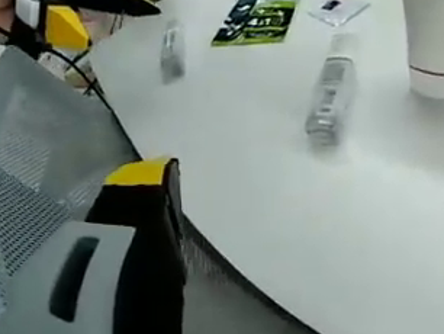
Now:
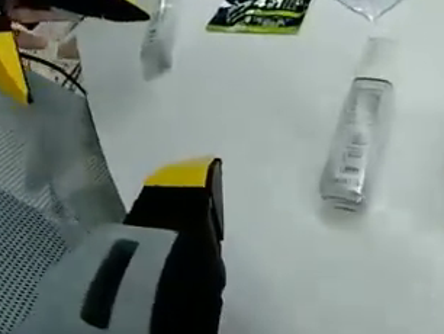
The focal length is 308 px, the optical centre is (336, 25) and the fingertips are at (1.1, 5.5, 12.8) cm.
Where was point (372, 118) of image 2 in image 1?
[338, 81]
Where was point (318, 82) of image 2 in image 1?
[300, 70]
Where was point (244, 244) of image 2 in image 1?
[250, 185]
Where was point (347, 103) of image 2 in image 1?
[321, 75]
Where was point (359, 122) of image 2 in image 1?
[328, 84]
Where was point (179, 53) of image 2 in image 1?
[189, 63]
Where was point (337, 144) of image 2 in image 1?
[315, 98]
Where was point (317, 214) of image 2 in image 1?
[304, 152]
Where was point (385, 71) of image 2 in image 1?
[347, 53]
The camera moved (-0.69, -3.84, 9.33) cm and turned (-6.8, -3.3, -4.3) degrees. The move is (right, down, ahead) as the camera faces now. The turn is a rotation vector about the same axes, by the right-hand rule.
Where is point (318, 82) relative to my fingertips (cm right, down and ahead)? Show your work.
Match in image 1: (300, 70)
Lens distortion: small
With the camera's turn undone = (300, 70) rotated by (6.8, 3.3, 4.3) degrees = (316, 31)
Parallax in y = 31 - 82 = -51 px
Pixels from centre = 31 - 25 = 6 px
Depth = (focal length * move down - pixels from centre * move ahead) / parallax = (308 * (-3.84) - 6 * 9.33) / (-51) = (-1182.72 - 55.98) / (-51) = -1238.7 / (-51) = 24.3 cm
Right of the camera = (x - centre x) * depth / focal length = (318 - 336) * 24.3 / 308 = -1.4 cm
Down from the camera = (y - centre y) * depth / focal length = (82 - 25) * 24.3 / 308 = 4.5 cm
From the fingertips = (right, down, depth) - fingertips = (-1.4, 4.5, 24.3) - (1.1, 5.5, 12.8) = (-2.5, -1.0, 11.5) cm
Between the fingers? no
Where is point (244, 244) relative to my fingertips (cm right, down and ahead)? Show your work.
Match in image 1: (250, 185)
Lens distortion: too large to triangulate
Depth ~ 14.8 cm
Right of the camera ~ -5.7 cm
Down from the camera ~ 13.5 cm
From the fingertips = (right, down, depth) - fingertips = (-5.7, 13.5, 14.8) - (1.1, 5.5, 12.8) = (-6.8, 8.0, 2.0) cm
Between the fingers? no
